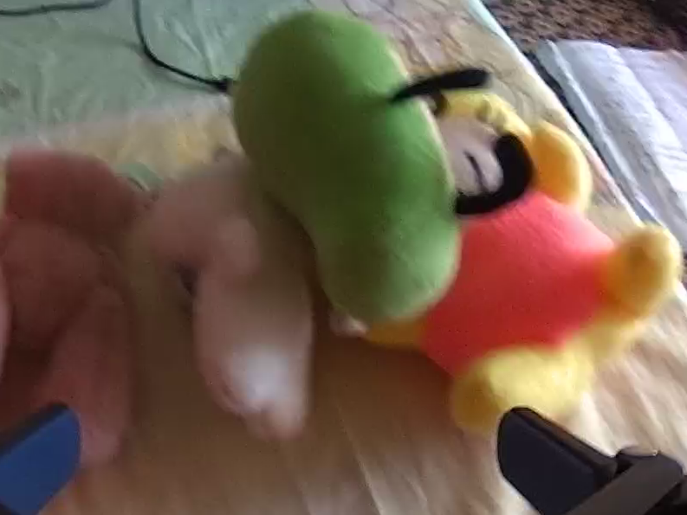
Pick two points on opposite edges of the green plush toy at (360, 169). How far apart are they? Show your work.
Actual size ≈ 8.2 cm
Endpoints: (245, 152), (453, 183)
Apparent size = √((453 - 245)² + (183 - 152)²) = 210 px
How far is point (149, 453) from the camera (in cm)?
27.1
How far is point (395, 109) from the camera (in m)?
0.224
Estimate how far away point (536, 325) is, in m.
0.247
